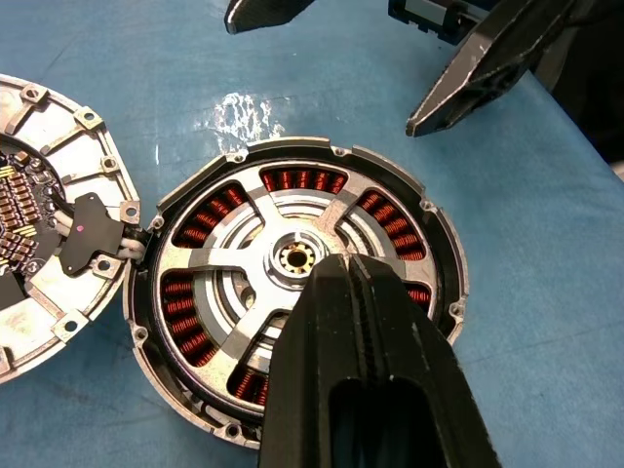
depth of pixel [134, 30] (inches)	9
pixel [146, 266]–pixel [134, 30] distance (inches)	7
pixel [176, 208] → pixel [482, 99] length (inches)	4
camera depth of pixel [482, 99] (inches)	5
farther from camera (pixel [392, 287] vs pixel [233, 282])	pixel [233, 282]
Distance (pixel [233, 282], pixel [392, 287]) (inches)	2
